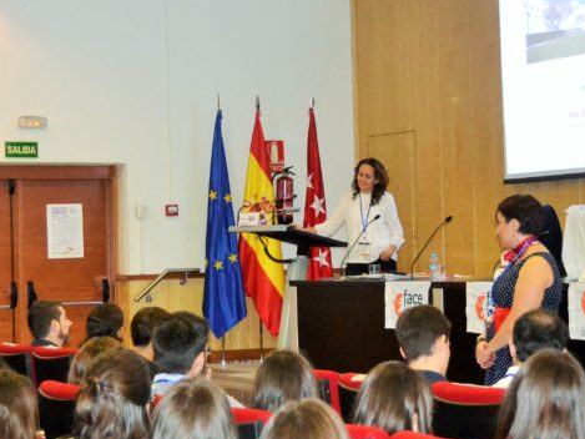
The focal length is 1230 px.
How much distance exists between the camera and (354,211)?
380 inches

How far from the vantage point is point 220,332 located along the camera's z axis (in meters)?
11.1

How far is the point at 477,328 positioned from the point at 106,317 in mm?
2413

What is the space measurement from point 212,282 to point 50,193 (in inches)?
67.2

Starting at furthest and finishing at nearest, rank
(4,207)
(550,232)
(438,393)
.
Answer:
(4,207) → (550,232) → (438,393)

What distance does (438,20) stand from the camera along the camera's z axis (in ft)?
37.3

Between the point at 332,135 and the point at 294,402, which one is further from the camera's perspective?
the point at 332,135

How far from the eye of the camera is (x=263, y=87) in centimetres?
1184

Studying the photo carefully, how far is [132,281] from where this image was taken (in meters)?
11.1

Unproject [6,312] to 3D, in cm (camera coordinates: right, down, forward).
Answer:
(-258, 84, 1098)

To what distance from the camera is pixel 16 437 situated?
3.27m

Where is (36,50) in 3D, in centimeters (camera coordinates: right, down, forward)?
(-226, -150, 1081)

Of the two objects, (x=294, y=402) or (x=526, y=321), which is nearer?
(x=294, y=402)

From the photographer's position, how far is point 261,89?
11821 millimetres

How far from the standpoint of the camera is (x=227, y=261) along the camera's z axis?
1116 cm

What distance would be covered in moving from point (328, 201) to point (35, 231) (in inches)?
113

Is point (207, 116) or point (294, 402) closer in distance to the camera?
point (294, 402)

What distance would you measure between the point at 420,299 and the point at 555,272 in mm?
2159

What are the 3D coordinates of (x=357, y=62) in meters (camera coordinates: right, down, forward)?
(0.63, -1.54, 12.26)

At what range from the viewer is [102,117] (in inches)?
437

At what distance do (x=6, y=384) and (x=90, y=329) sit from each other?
2.78 m

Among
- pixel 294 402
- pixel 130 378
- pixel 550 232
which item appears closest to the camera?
pixel 294 402

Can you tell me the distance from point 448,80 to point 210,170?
232 cm
